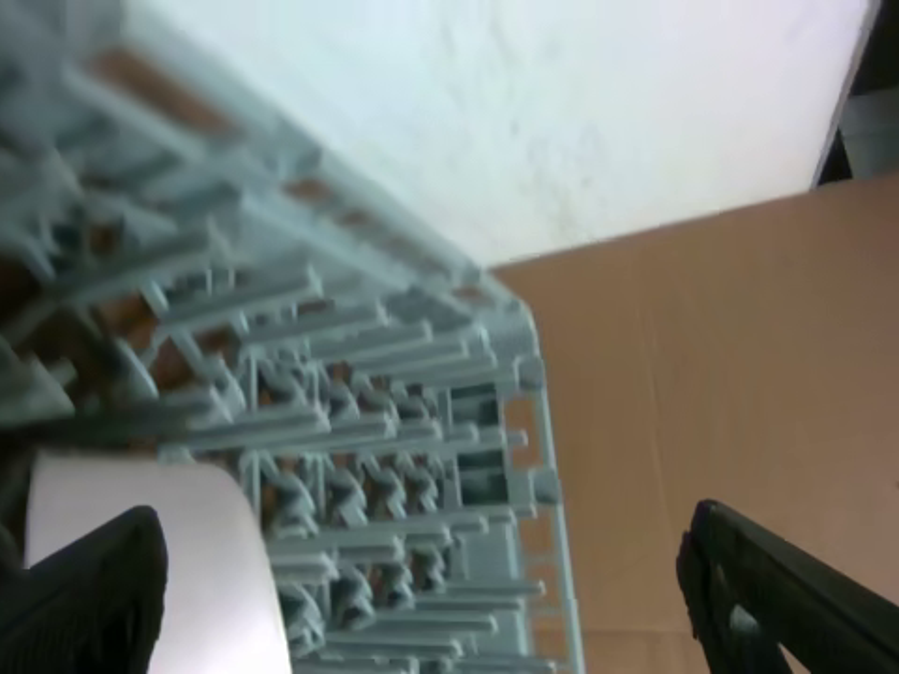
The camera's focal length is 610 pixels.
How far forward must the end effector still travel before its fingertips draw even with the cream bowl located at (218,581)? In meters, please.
0.034 m.
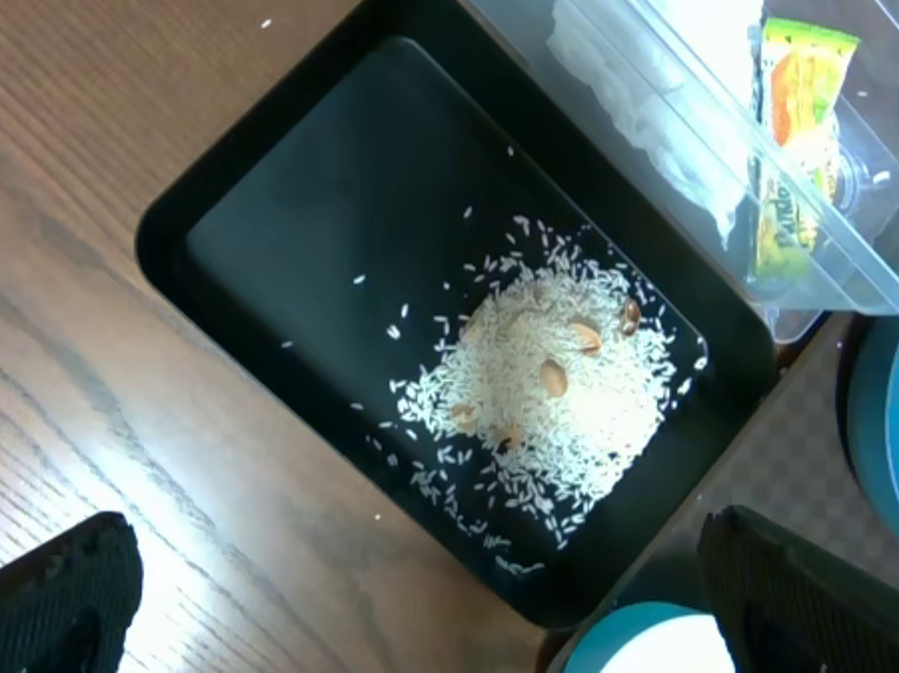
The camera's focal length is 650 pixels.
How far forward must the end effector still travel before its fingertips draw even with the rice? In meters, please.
0.219 m.
